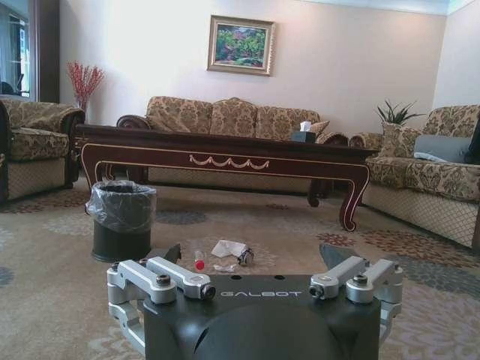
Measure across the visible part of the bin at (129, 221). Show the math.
True size ≈ 21.1 cm
Edge pixels: (94, 221), (153, 221)
Apparent size = 153 - 94 = 59 px
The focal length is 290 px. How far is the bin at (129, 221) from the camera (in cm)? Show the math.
Depth = focal length · true size / apparent size = 290 · 21.1 / 59 = 103.7 cm
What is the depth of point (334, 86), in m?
3.67
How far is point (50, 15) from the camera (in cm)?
324.1
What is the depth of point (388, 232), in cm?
179.3
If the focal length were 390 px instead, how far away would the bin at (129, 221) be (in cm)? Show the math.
Depth = focal length · true size / apparent size = 390 · 21.1 / 59 = 139.5 cm
